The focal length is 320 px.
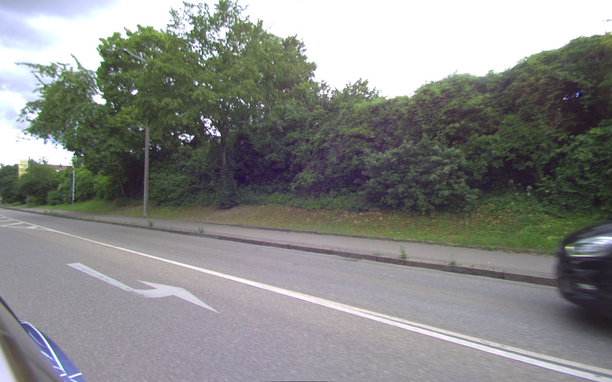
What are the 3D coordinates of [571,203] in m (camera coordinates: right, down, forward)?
(7.78, 0.37, 9.14)

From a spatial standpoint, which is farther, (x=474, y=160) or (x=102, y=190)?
(x=102, y=190)

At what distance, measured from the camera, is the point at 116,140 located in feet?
82.1

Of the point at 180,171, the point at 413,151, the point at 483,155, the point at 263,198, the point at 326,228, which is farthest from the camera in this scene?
the point at 180,171

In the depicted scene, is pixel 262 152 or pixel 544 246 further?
pixel 262 152

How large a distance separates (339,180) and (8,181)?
228ft

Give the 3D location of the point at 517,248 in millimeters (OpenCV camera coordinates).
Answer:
(5511, 1456, 8093)

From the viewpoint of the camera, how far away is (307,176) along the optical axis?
15698 mm

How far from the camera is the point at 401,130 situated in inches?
493

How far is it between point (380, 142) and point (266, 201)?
745 centimetres

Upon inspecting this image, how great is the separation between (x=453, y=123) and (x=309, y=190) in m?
8.00

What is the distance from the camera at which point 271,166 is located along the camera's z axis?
18627 millimetres

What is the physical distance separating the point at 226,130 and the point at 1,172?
223ft

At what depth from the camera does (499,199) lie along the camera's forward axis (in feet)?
34.7

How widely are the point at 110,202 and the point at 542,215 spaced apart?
119 feet

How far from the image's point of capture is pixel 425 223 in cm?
1115

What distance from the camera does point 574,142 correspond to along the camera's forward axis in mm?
10467

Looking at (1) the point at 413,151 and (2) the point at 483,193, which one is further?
(1) the point at 413,151

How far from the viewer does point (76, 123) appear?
24.6 metres

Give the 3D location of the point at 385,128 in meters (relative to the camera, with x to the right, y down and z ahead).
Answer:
(3.52, -2.49, 13.20)

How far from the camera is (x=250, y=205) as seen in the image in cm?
1845

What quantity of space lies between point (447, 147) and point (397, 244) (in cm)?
418

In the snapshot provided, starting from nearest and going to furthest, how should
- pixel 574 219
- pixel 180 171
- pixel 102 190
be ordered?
pixel 574 219
pixel 180 171
pixel 102 190
